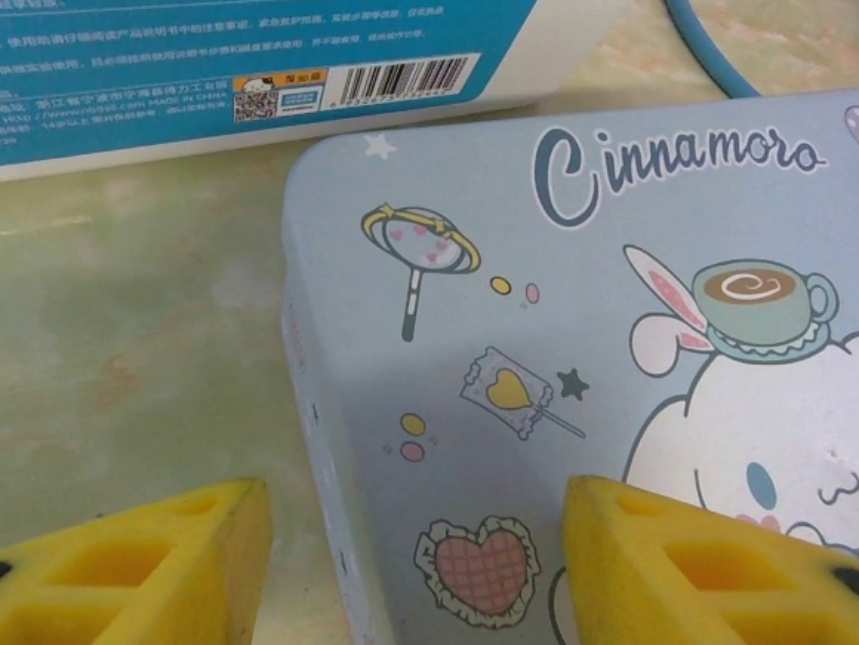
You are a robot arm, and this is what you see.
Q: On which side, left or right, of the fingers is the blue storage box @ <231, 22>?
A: left
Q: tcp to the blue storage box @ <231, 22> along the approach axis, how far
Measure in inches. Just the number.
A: 2.9
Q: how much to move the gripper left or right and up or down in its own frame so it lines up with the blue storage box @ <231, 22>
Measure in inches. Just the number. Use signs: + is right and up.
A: [-1.7, 2.4]
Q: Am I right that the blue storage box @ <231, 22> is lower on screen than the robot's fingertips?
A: no
